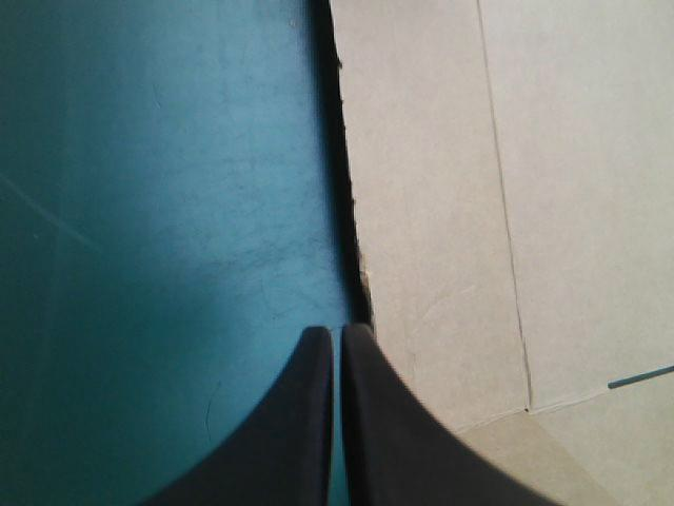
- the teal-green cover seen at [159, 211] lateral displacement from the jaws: left: 7.6 centimetres
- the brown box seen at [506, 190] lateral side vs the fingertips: right
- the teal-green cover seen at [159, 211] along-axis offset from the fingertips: 11.5 centimetres
